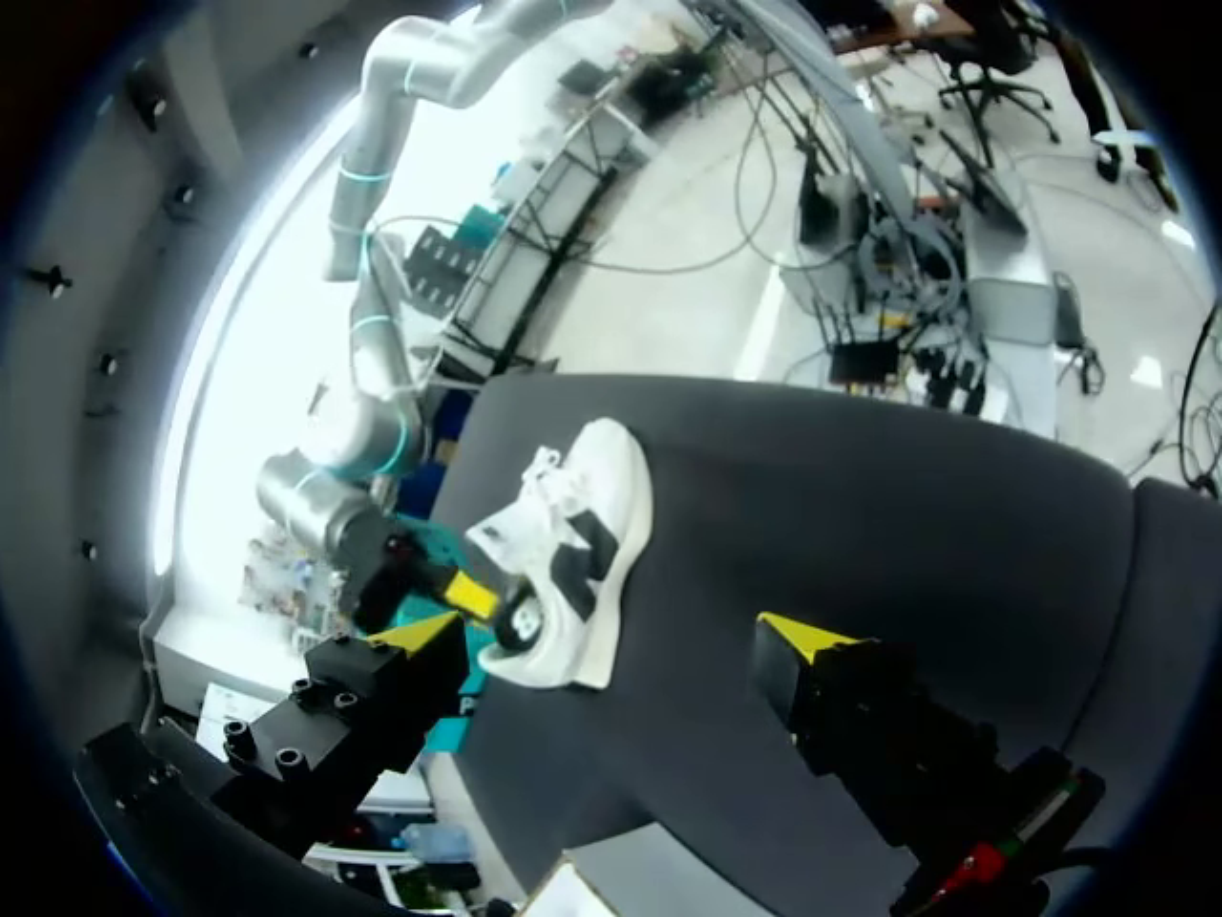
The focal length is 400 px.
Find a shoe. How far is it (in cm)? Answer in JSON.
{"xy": [575, 533], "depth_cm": 36.1}
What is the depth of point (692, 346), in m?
1.692
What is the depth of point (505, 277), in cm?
309.4
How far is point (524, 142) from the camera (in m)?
2.472
